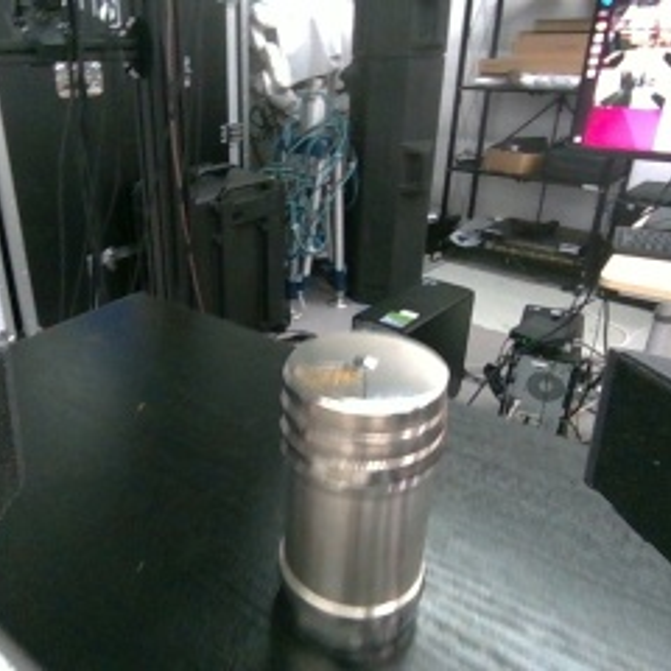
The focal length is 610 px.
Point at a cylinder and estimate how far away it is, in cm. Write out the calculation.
Location: (362, 490)
Opposite edges: (286, 493), (428, 501)
Apparent size = sqrt((428 - 286)^2 + (501 - 493)^2) = 142 px
Actual size: about 3.6 cm
Distance from the camera = focal length * actual size / apparent size = 610 * 3.6 / 142 = 15.5 cm
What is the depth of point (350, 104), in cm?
232.5
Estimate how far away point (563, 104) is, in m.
2.74
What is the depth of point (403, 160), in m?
2.27
